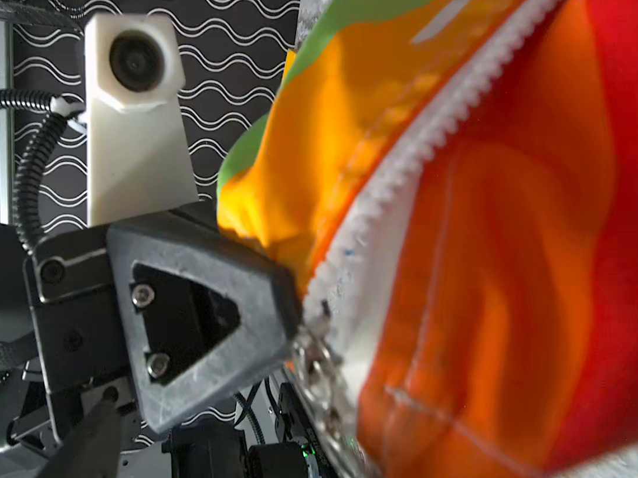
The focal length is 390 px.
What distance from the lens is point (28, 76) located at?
44.5 centimetres

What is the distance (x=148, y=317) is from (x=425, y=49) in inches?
4.15

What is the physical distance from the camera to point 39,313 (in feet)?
0.39

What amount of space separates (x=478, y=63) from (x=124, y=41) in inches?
4.84

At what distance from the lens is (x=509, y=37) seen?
2.91 inches

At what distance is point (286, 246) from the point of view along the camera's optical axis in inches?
3.48

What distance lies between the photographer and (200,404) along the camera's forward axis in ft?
0.37

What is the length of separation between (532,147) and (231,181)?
0.212 ft

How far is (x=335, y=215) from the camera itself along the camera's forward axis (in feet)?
0.26

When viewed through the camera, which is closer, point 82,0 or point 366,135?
point 366,135

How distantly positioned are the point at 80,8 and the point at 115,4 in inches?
1.82

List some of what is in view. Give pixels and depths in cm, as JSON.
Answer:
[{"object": "white zipper teeth", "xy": [428, 129], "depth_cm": 7.3}]

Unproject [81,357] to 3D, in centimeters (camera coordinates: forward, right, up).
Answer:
(12.8, -8.3, -3.9)

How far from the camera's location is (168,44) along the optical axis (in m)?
0.14

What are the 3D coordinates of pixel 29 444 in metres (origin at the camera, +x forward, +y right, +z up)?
(0.214, -0.170, -0.114)

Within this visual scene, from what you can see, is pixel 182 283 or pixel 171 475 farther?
pixel 182 283

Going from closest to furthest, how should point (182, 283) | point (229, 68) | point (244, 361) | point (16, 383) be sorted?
point (244, 361) < point (182, 283) < point (16, 383) < point (229, 68)

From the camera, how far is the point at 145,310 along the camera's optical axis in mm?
122
